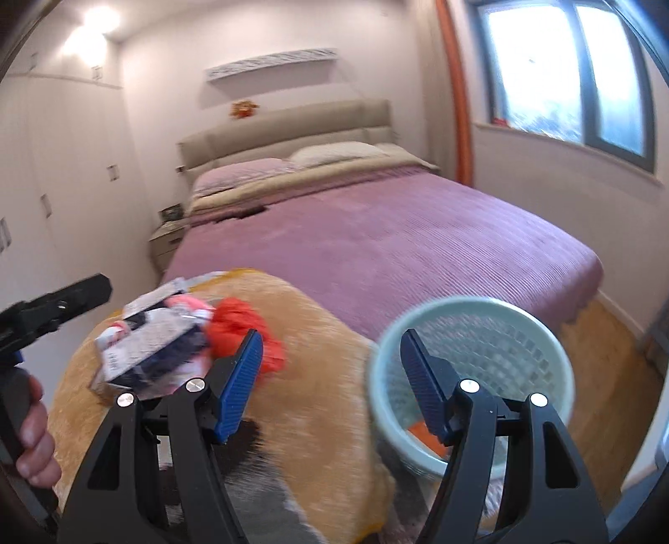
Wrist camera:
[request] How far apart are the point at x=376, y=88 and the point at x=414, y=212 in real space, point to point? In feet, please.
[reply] 5.8
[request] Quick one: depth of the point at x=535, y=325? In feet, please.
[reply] 0.9
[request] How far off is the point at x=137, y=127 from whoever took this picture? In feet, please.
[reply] 5.1
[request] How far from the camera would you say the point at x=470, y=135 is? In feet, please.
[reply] 5.9
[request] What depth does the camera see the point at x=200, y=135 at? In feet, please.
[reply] 5.6
